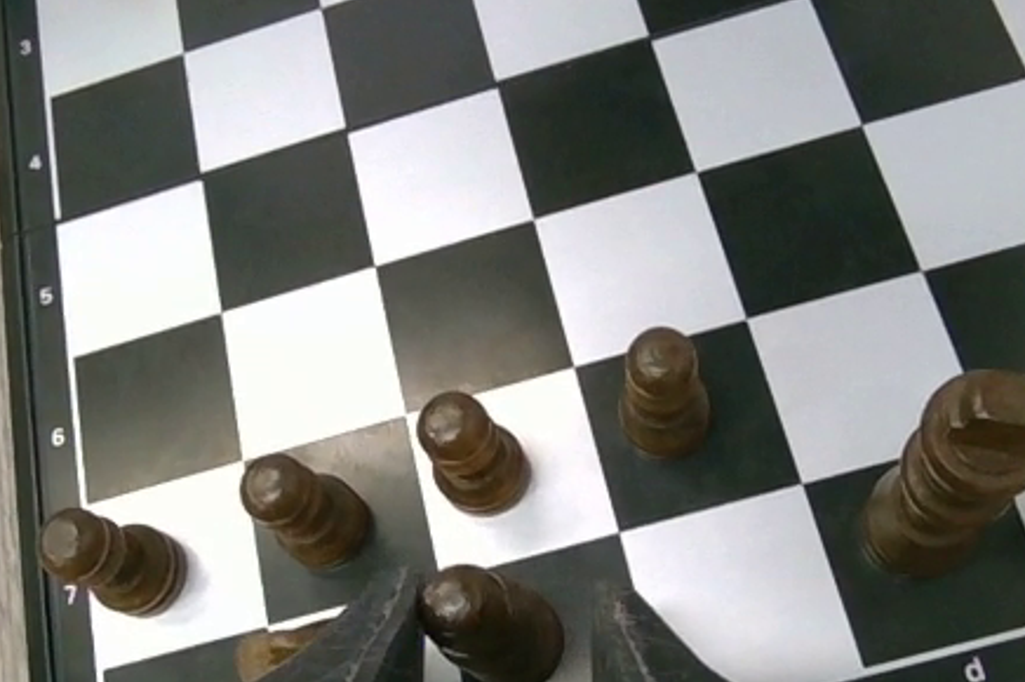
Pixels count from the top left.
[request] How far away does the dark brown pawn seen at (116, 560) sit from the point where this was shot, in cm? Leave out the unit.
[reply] 16.6
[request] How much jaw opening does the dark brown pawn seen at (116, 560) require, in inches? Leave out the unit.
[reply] 0.5
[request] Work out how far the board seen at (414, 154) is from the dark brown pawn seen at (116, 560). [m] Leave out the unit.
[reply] 0.097
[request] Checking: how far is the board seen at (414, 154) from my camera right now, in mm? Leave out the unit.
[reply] 201
